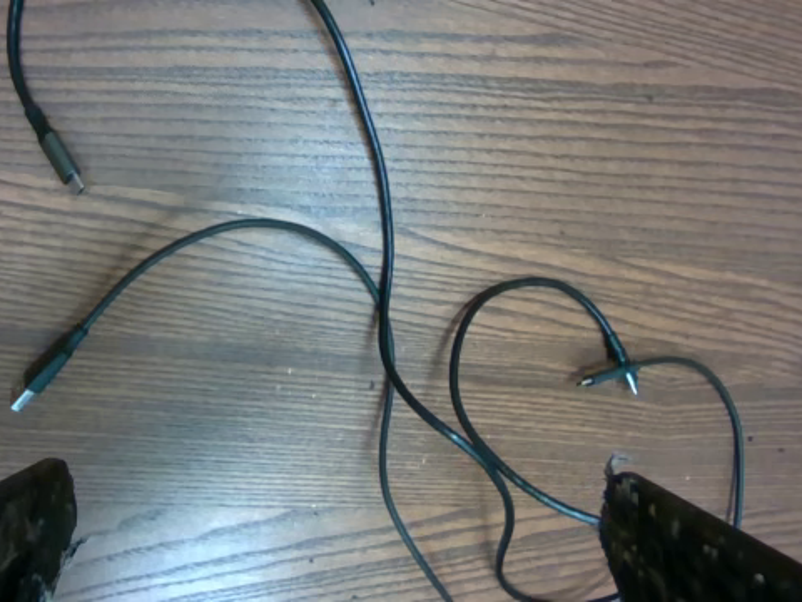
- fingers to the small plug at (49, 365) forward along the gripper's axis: 14.5 cm
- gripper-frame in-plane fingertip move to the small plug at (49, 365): left by 14.0 cm, down by 6.7 cm
